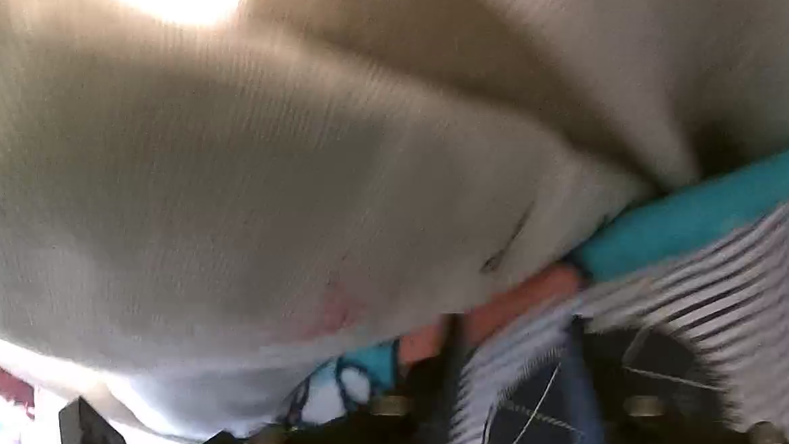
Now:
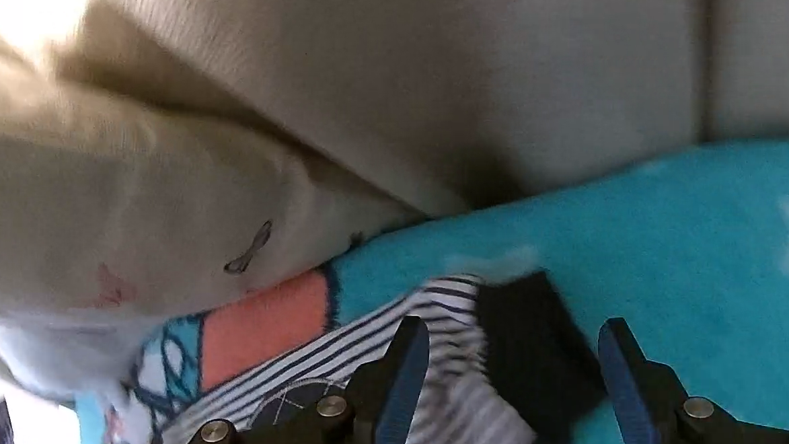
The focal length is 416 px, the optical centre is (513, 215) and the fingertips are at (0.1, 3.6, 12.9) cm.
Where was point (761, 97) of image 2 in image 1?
out of view
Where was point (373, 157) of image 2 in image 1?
[647, 115]
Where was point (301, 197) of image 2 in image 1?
[563, 172]
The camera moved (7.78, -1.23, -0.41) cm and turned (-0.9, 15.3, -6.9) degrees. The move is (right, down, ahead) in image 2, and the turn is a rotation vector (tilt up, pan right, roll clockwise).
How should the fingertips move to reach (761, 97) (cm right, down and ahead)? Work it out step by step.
In image 1: out of view, so can't triangulate
Depth ≈ 17.0 cm
Right of the camera ≈ 12.0 cm
Down from the camera ≈ -5.7 cm
Offset = (right, down, depth) − fingertips = (12.0, -5.7, 17.0) − (0.1, 3.6, 12.9) = (11.9, -9.3, 4.1) cm
Between the fingers? no
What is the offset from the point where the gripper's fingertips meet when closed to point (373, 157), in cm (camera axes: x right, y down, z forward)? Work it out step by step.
In image 1: (647, 115)
Lens distortion: too large to triangulate
Depth ≈ 17.5 cm
Right of the camera ≈ -6.2 cm
Down from the camera ≈ -2.5 cm
Offset = (right, down, depth) − fingertips = (-6.2, -2.5, 17.5) − (0.1, 3.6, 12.9) = (-6.3, -6.1, 4.6) cm
Between the fingers? no
